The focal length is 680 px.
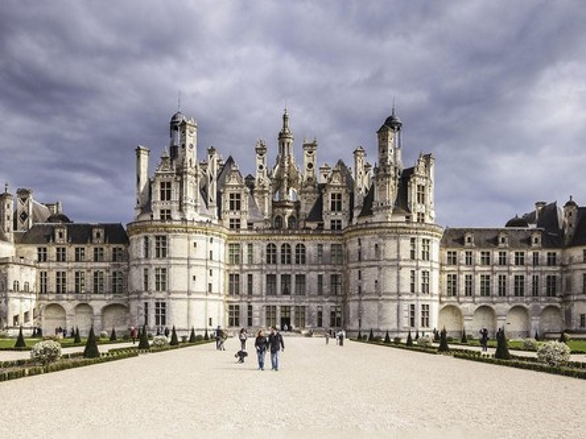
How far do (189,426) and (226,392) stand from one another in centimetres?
641

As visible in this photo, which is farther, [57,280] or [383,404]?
[57,280]

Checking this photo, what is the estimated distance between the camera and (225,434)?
15214mm

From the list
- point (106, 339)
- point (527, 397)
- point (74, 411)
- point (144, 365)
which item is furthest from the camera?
point (106, 339)

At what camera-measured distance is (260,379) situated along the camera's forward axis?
2693 cm

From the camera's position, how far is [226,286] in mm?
78630

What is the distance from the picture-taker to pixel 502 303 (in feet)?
256

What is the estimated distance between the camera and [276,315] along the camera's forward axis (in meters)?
78.7

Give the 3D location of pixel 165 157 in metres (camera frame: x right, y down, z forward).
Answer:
(-13.98, -6.80, 74.27)

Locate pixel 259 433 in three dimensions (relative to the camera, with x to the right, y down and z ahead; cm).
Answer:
(-76, 484, 1537)

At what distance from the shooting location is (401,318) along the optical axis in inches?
2826

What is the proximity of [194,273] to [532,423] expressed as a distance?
2308 inches

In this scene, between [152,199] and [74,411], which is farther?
[152,199]

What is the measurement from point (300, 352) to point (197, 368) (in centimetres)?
1400

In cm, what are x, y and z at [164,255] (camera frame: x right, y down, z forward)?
(-1384, 383, 7277)

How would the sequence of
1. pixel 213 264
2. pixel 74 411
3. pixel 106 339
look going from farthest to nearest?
1. pixel 213 264
2. pixel 106 339
3. pixel 74 411

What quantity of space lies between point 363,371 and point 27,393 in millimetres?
14736

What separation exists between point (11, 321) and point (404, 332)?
138ft

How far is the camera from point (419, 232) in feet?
239

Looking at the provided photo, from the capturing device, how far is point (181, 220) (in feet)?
237

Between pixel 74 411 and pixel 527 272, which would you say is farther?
pixel 527 272

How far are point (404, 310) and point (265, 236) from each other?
58.9 ft

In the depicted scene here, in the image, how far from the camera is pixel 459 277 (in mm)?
78678
